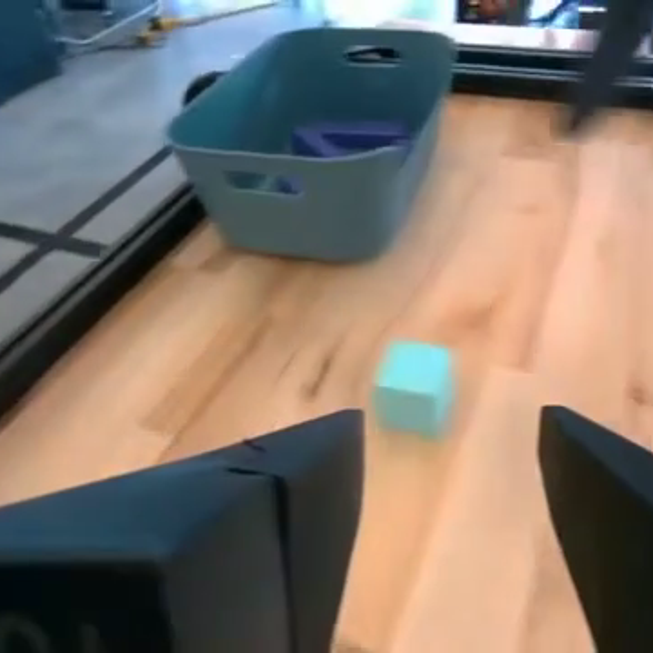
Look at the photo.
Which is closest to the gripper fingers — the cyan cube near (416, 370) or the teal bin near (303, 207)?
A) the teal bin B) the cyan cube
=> B)
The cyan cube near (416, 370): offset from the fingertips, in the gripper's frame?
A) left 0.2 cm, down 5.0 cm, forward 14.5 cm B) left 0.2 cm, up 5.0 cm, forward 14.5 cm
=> A)
